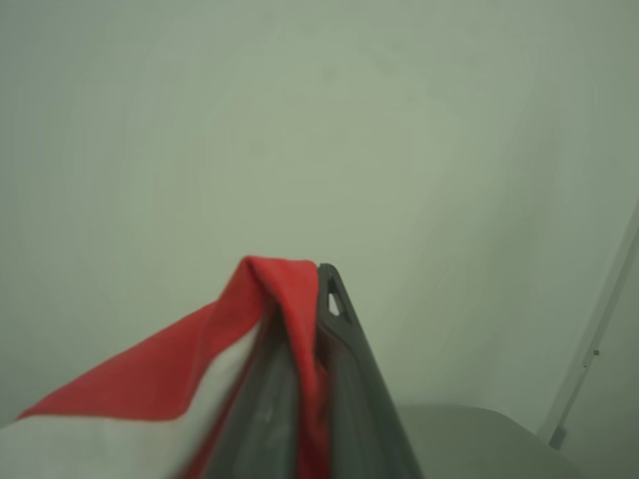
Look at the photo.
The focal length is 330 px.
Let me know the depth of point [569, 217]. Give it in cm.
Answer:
It's about 78.3cm away.
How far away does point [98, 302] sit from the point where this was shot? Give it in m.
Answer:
Its depth is about 0.535m.
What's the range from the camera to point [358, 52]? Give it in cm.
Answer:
I'd say 57.1cm.
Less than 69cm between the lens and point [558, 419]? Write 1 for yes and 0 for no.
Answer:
0
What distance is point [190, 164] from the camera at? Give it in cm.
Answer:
The depth is 54.4cm.
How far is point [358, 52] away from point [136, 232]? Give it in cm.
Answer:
Roughly 47.3cm.
